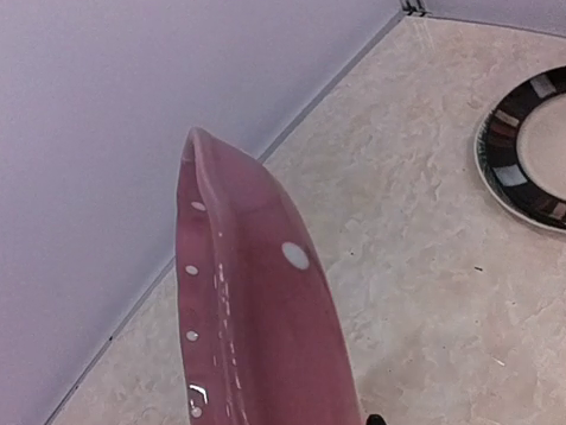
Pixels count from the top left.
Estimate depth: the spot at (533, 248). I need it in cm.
The depth is 33.8 cm.
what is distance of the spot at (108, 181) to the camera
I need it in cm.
Close to 52.1 cm.
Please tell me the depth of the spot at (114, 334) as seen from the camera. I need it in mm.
It's about 574 mm away.
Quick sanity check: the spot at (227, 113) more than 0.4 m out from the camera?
yes
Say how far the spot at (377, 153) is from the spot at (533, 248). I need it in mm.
About 231 mm.
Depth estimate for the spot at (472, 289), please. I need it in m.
Depth: 0.350 m.
